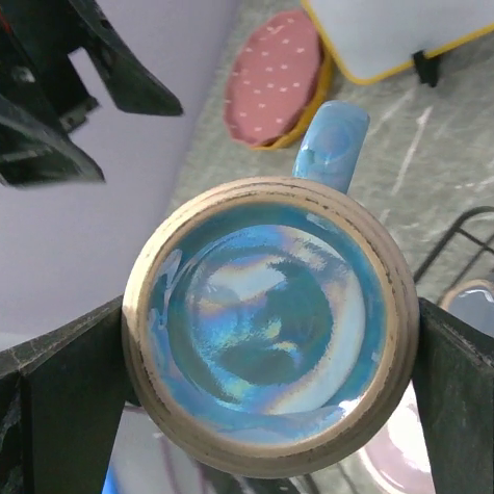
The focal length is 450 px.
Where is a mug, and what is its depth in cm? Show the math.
Position in the image: (269, 307)
Opposite edges: (231, 182), (310, 471)
Size in pixels = √((310 − 231)² + (471 − 182)²) = 300 px
Real size ≈ 7.8 cm
Distance from the camera = focal length × real size / size in pixels = 450 × 7.8 / 300 = 11.7 cm
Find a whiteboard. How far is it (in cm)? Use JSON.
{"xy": [377, 31], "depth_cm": 46.0}
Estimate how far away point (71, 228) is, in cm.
81.4
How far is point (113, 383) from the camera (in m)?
0.119
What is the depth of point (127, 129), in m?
0.802
